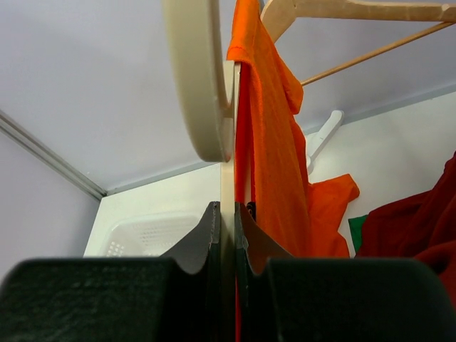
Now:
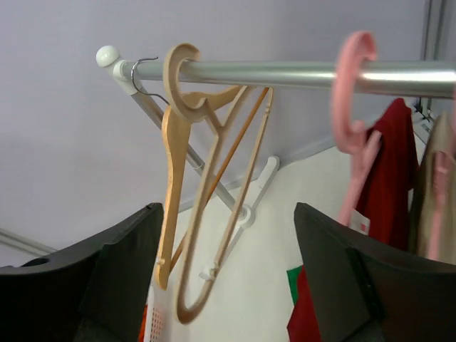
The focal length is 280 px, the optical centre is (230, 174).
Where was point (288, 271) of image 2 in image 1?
[350, 220]
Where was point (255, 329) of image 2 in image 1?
hidden
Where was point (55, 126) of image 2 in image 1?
[131, 35]
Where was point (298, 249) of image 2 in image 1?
[362, 199]
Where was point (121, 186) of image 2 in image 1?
[177, 119]
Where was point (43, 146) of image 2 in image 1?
[113, 57]
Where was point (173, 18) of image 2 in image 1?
out of view
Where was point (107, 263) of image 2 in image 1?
on the gripper
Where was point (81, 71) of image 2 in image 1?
out of view
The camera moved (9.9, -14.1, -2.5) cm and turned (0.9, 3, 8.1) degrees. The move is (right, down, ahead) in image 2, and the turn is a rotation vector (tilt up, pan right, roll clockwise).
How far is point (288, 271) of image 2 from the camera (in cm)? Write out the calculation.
In image 1: (350, 220)
Lens distortion: small
Corrected for the turn = (350, 220) rotated by (-0.9, -3, -8.1) degrees = (339, 207)
Disparity in y = 207 - 271 = -64 px
Pixels from centre = 207 - 174 = 33 px
Depth = (focal length * move down - pixels from centre * move ahead) / disparity = (280 * (-14.1) - 33 * (-2.5)) / (-64) = (-3948 - (-82.5)) / (-64) = -3865.5 / (-64) = 60.4 cm
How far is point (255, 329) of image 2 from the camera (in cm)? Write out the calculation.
In image 1: hidden, so can't triangulate
Depth by eye ~ 56.3 cm
